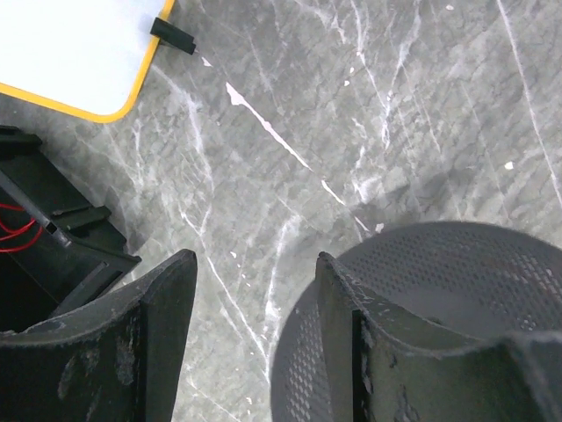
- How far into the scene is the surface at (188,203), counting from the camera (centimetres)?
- 33.6 centimetres from the camera.
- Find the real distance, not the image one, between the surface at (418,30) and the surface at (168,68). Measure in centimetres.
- Best guess: 20.5 centimetres.
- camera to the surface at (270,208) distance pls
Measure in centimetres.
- Roughly 33.0 centimetres from the viewpoint.
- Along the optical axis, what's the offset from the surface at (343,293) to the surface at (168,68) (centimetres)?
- I'd say 22.1 centimetres.
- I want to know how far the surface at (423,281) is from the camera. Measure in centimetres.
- The camera is 25.1 centimetres from the surface at (423,281).
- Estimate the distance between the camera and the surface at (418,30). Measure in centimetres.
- It's roughly 29.7 centimetres from the lens.
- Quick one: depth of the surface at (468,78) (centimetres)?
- Depth: 29.9 centimetres.
